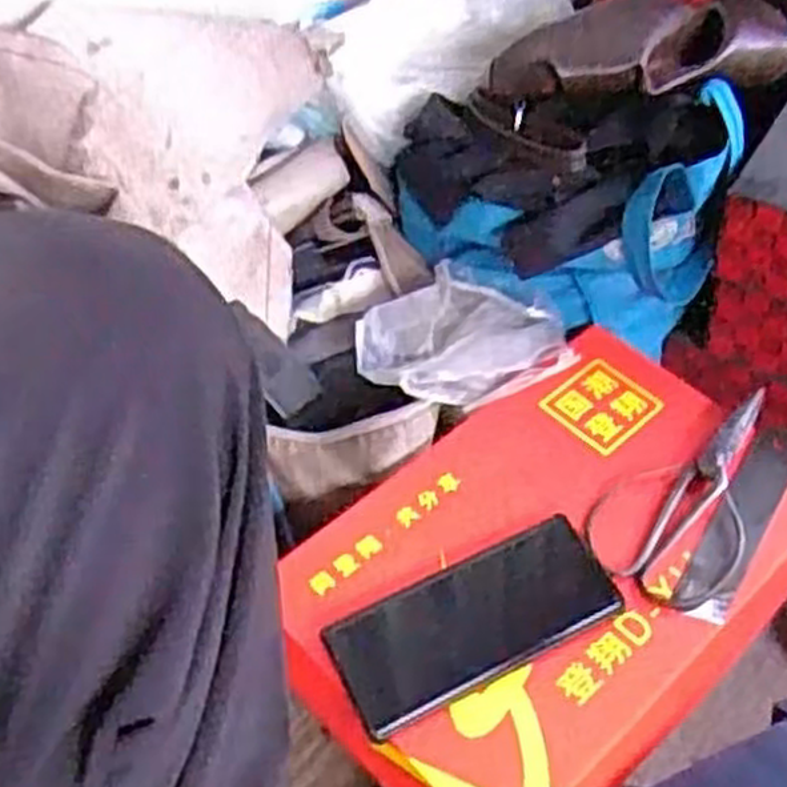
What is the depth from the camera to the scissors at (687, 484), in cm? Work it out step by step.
Opposite edges: (755, 427), (610, 573)
Real span across the line of sight ≈ 12.9 cm
Span in the image = √((755 − 610)² + (573 − 427)²) = 206 px
Focal length ≈ 1030 px
Depth = focal length × real span ÷ span in the image = 1030 × 12.9 ÷ 206 = 64.5 cm
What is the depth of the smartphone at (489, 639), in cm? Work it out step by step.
Opposite edges: (344, 690), (593, 554)
Real span across the line of sight ≈ 16.2 cm
Span in the image = √((593 − 344)² + (690 − 554)²) = 284 px
Depth = focal length × real span ÷ span in the image = 1030 × 16.2 ÷ 284 = 58.8 cm
